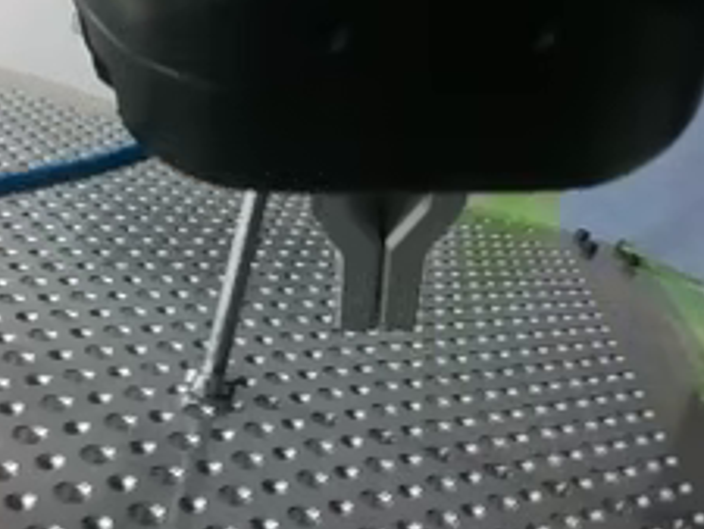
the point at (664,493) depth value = 0.344 meters
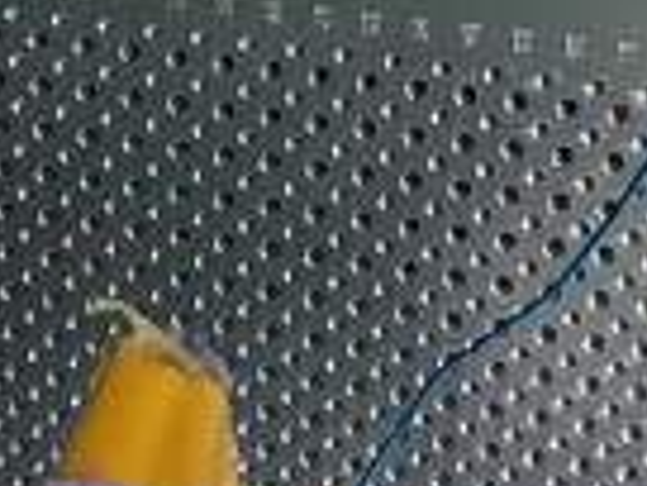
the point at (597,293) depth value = 0.572 meters
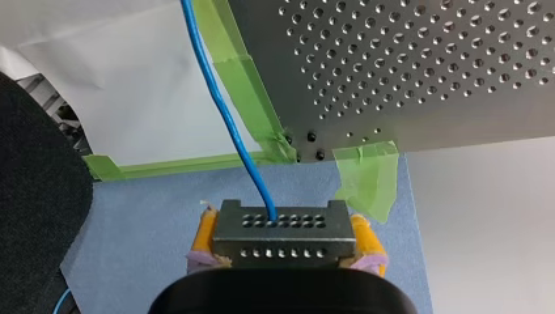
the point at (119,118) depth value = 0.516 meters
